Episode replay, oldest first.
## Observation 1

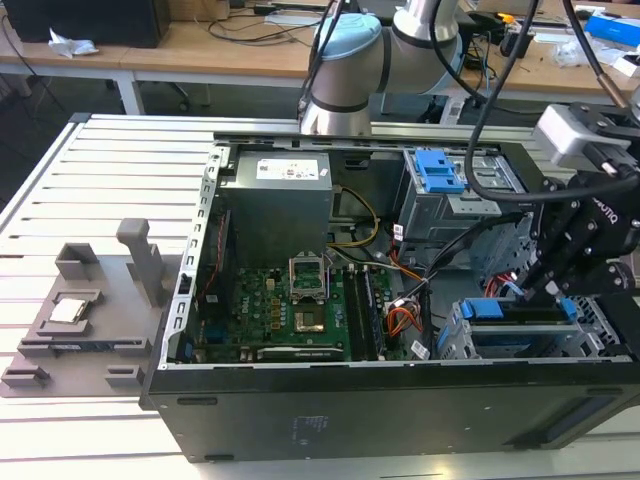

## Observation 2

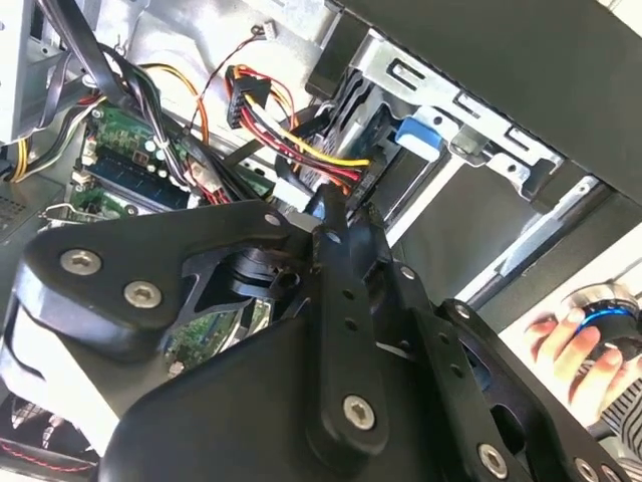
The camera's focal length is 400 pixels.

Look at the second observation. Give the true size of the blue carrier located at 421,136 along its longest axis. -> 17 millimetres
